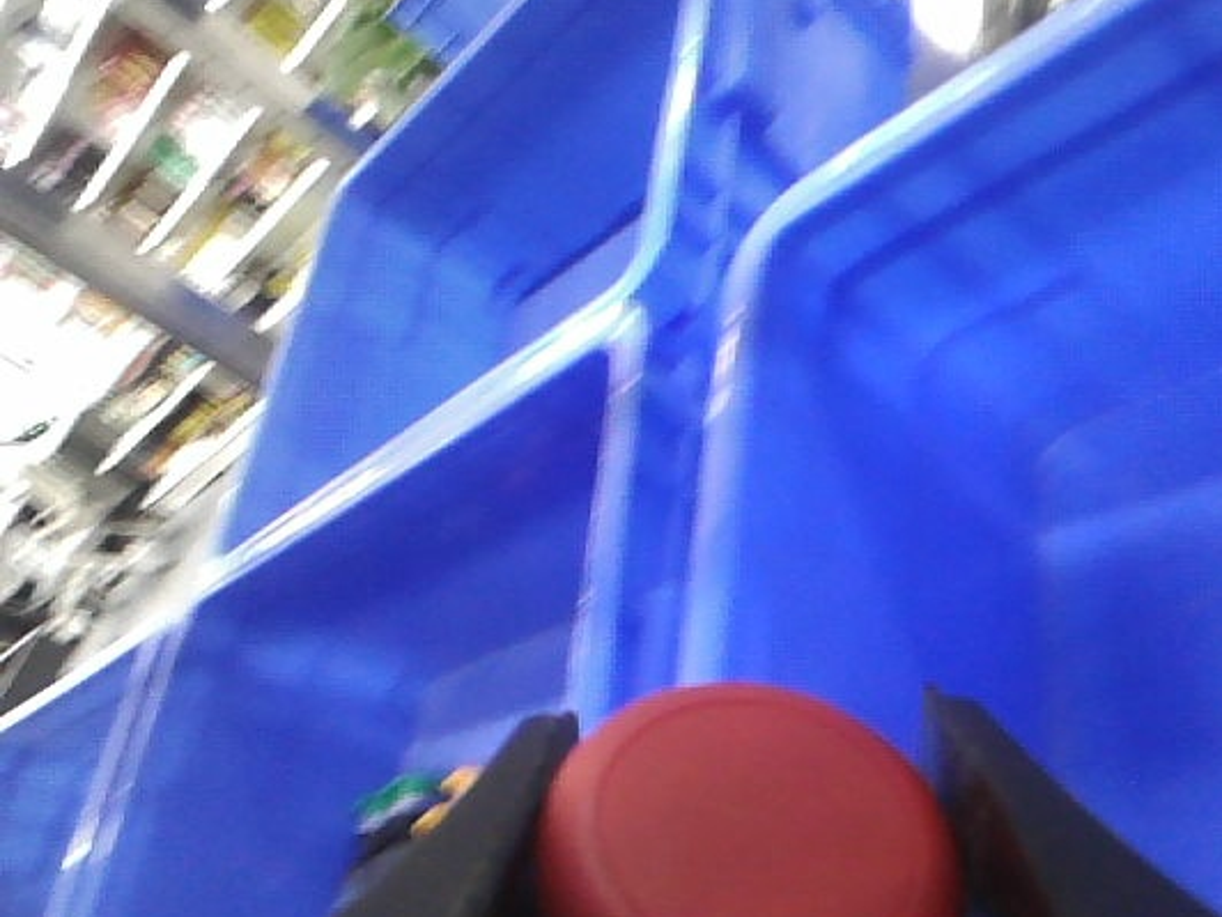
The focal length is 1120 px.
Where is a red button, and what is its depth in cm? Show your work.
Pixel: (752, 869)
Opposite edges: (540, 871), (956, 871)
Apparent span = 956 − 540 = 416 px
Physical span ≈ 3.5 cm
Depth = focal length × physical span / apparent span = 1120 × 3.5 / 416 = 9.4 cm
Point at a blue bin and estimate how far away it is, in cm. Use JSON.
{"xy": [1089, 410], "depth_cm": 42.4}
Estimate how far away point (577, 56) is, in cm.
70.1
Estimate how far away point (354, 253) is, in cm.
81.3
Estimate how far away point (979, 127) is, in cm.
31.4
